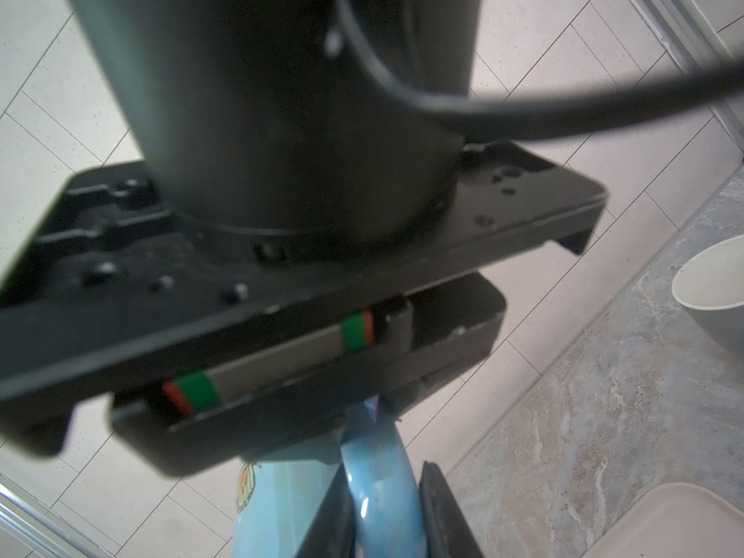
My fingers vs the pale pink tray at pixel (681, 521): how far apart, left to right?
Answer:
Right: 246mm
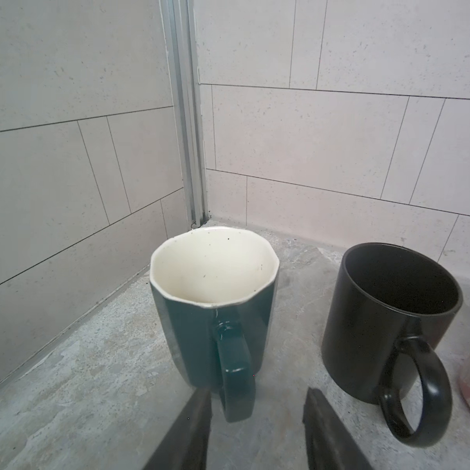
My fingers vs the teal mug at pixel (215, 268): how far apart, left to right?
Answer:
Left: 31mm
